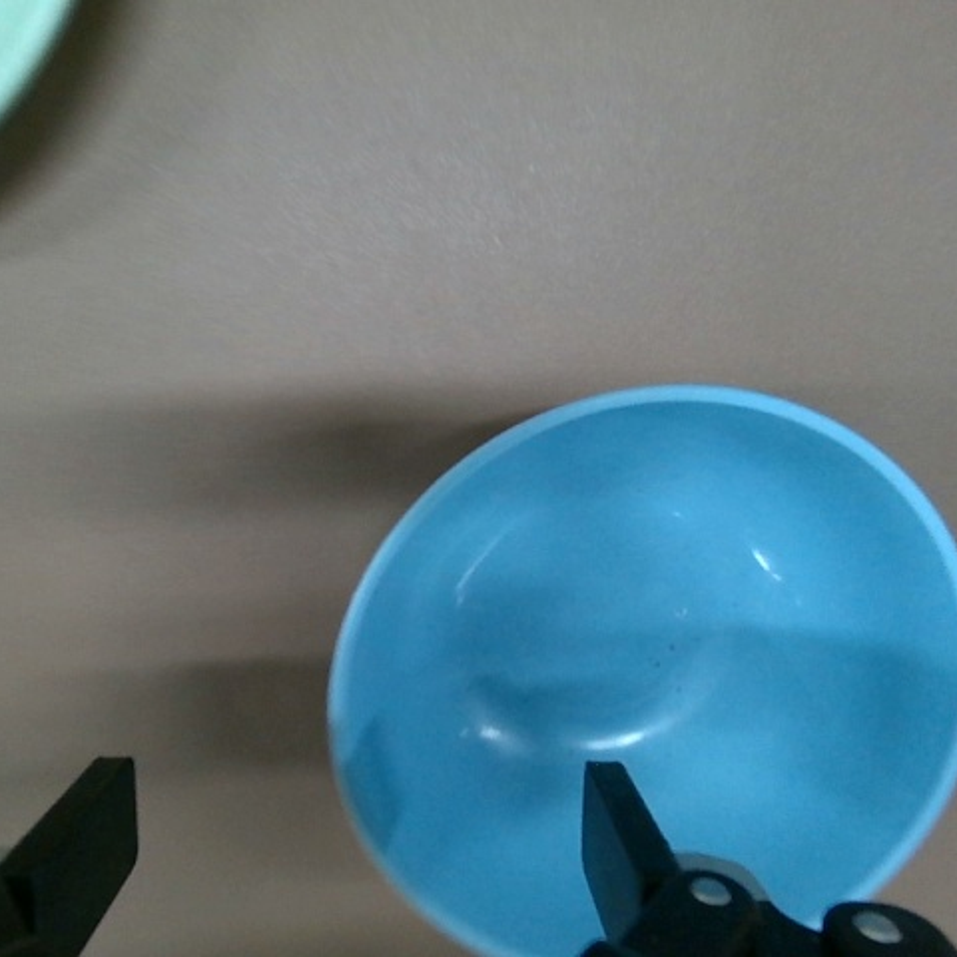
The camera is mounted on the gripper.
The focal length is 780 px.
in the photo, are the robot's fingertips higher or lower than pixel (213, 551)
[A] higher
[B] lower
B
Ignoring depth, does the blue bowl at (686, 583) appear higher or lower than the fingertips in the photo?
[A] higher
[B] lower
A
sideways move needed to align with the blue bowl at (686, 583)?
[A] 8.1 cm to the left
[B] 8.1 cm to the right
B
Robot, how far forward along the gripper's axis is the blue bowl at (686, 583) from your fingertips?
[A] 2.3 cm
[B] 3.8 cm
B
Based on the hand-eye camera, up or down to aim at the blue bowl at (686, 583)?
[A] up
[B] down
A
